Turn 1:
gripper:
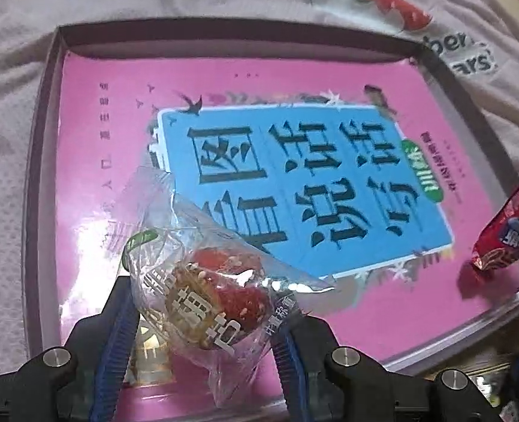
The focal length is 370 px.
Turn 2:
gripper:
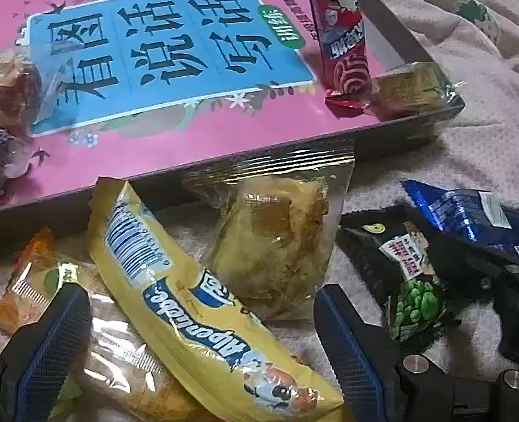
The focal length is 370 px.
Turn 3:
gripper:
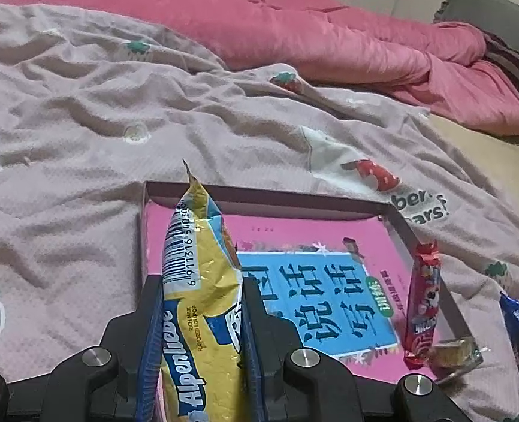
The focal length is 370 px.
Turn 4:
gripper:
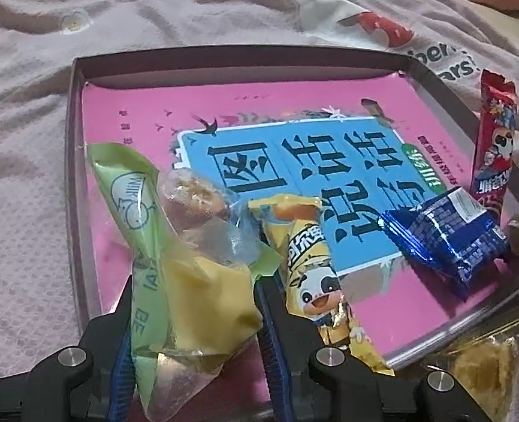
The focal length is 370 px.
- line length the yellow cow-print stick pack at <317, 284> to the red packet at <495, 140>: 17.2 cm
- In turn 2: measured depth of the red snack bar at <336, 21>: 18.4 cm
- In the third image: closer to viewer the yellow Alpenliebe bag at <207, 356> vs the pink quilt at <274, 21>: the yellow Alpenliebe bag
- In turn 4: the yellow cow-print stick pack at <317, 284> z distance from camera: 13.8 cm
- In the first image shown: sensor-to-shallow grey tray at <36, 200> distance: 13.6 cm
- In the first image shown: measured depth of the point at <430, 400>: 7.2 cm
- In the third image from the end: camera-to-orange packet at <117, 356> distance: 10.5 cm
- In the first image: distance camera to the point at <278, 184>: 20.1 cm
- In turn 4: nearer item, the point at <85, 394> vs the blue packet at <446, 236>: the point at <85, 394>
